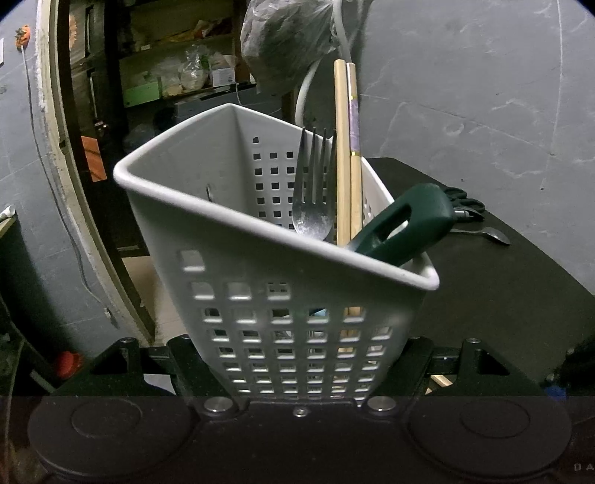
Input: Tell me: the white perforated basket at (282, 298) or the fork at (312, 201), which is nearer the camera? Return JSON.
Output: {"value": "white perforated basket"}
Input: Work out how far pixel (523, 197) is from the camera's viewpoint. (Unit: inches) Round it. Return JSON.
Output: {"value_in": 13}
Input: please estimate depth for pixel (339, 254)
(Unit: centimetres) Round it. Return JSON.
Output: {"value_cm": 6}
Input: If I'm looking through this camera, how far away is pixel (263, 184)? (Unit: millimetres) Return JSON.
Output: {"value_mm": 174}
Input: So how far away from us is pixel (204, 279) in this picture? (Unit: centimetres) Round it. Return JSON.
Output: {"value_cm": 7}
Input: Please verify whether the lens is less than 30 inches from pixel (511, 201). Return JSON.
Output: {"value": true}
